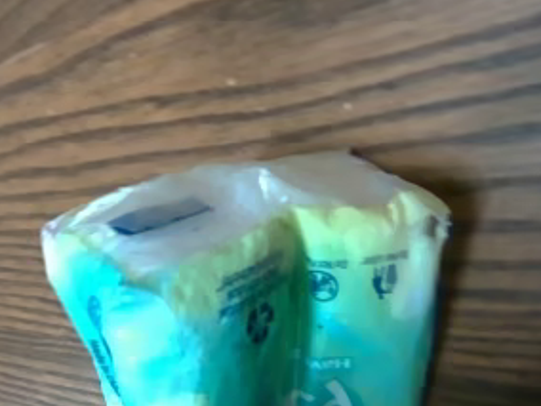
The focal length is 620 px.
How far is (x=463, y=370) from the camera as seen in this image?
0.097 meters

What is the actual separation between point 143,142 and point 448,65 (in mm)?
65

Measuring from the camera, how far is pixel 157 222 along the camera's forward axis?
80mm

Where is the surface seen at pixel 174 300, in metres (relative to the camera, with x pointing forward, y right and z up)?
(0.068, -0.011, -0.011)

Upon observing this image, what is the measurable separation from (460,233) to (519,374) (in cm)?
2.2

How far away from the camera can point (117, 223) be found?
79mm

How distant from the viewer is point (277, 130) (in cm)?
10.8

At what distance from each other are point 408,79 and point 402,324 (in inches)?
1.39

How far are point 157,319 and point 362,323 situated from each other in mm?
32

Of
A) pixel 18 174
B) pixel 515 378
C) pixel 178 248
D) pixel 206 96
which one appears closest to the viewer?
pixel 178 248

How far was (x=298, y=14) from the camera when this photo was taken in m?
0.101

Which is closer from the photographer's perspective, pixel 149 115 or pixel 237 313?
pixel 237 313

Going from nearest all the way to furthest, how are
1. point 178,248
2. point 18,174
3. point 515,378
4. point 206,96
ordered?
point 178,248 < point 515,378 < point 206,96 < point 18,174

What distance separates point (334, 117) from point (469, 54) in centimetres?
2.3

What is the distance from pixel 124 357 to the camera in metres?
0.071

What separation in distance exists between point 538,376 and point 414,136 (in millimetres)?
39

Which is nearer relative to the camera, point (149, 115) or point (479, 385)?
point (479, 385)

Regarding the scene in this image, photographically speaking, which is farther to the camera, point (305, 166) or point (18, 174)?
point (18, 174)

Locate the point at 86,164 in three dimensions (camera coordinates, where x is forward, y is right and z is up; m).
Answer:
(0.142, -0.043, 0.009)

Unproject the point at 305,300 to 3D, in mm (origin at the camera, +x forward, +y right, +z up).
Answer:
(86, 5, -14)

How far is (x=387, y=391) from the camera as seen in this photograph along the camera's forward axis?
0.298ft

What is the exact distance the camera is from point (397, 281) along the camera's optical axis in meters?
0.086

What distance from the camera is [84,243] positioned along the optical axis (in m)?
0.075
